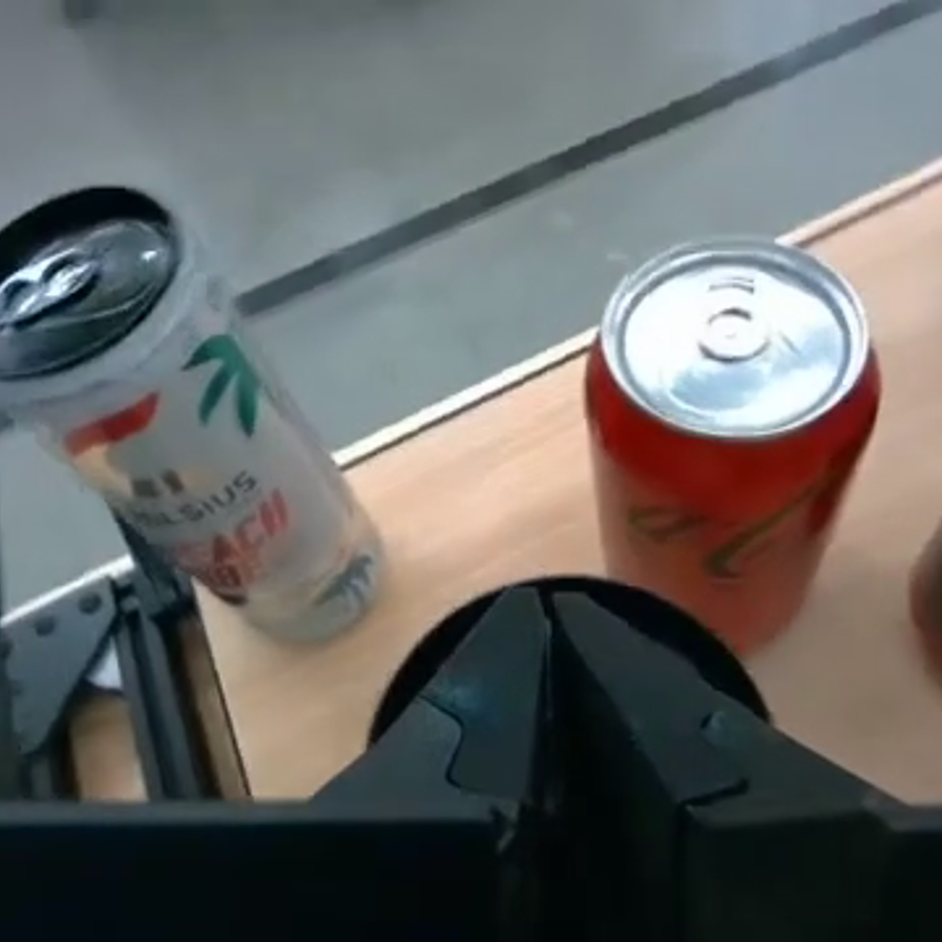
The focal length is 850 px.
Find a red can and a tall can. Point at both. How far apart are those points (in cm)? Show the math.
Red can: at (731, 383), depth ≈ 17.2 cm
Tall can: at (108, 351), depth ≈ 16.8 cm
Gap across the image ≈ 12.5 cm
Depth gap = 17.2 − 16.8 = 0.4 cm
Total distance = √(gap across the image² + depth gap²) = √(12.5² + 0.4²) = 12.5 cm
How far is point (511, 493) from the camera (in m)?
0.311
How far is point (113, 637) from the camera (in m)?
0.340
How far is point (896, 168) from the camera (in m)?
1.528
